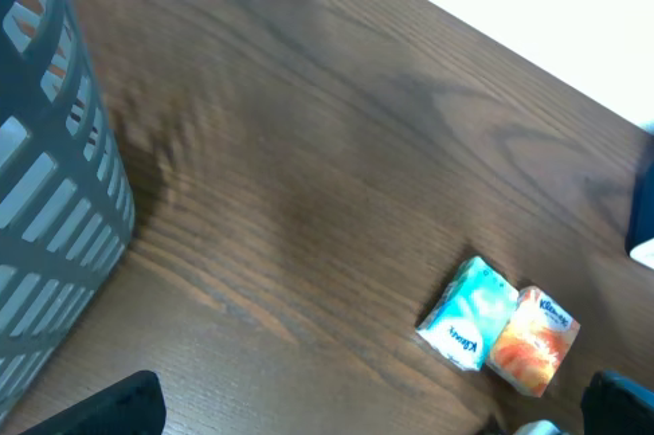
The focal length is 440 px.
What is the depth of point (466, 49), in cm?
43.2
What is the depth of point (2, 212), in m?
0.171
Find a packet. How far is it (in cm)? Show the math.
Position in the image: (463, 324)
Endpoints: (444, 355), (499, 276)
Span in the image = sqrt((499 - 444)**2 + (355 - 276)**2) = 96 px
Actual span ~ 7.6 cm
Distance from the camera = focal length * actual span / span in the image = 440 * 7.6 / 96 = 34.8 cm
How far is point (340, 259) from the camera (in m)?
0.349
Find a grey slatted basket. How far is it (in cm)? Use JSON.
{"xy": [34, 189], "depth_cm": 18.4}
